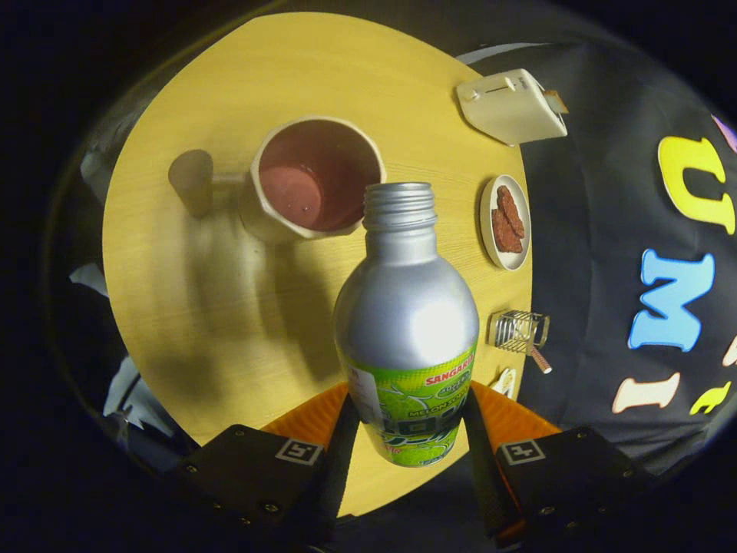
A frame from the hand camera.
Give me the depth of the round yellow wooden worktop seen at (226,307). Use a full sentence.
In this image, the depth of the round yellow wooden worktop seen at (226,307) is roughly 217 mm.
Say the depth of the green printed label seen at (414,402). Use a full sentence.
From the lens, the green printed label seen at (414,402) is about 91 mm away.
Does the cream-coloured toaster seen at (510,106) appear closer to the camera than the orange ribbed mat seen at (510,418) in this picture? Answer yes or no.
no
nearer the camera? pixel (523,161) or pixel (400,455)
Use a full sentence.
Checking pixel (523,161) against pixel (400,455), the one with less depth is pixel (400,455).
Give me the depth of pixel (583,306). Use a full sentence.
The image puts pixel (583,306) at a depth of 515 mm.
